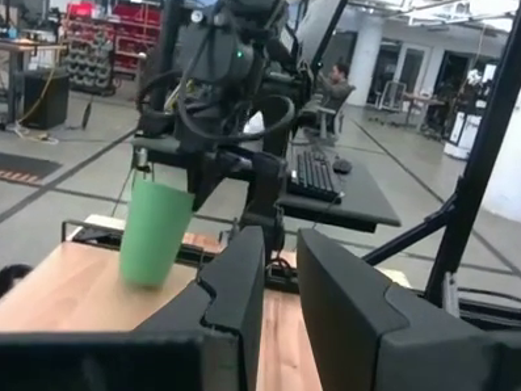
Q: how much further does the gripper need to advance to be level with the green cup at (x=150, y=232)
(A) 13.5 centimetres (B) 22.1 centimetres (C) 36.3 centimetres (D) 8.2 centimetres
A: C
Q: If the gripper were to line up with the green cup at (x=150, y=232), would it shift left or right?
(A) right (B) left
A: B
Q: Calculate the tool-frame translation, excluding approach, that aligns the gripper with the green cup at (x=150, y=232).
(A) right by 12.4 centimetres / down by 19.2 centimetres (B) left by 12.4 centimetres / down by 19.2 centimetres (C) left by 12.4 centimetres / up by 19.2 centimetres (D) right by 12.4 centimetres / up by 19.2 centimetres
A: B
